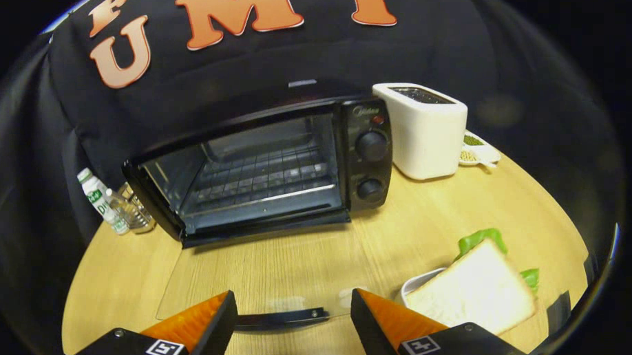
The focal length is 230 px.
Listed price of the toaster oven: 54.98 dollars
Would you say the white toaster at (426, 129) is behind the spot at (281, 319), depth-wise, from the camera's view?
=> Yes.
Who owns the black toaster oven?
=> The photo can't show who owns the oven.
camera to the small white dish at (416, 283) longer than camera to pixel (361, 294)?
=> Yes.
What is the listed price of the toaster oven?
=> The toaster oven is listed at 54.98 dollars.
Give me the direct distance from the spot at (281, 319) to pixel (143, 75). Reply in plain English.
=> Around 32.6 inches.
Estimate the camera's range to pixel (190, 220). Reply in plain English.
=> It's 11.8 inches away.
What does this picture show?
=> A gripper with orange and black fingers reaches over a wooden table holding a black toaster oven, a white appliance, some small bottles and a slice of bread with something green, in front of a black cloth with orange letters.
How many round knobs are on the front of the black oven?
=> Two knobs
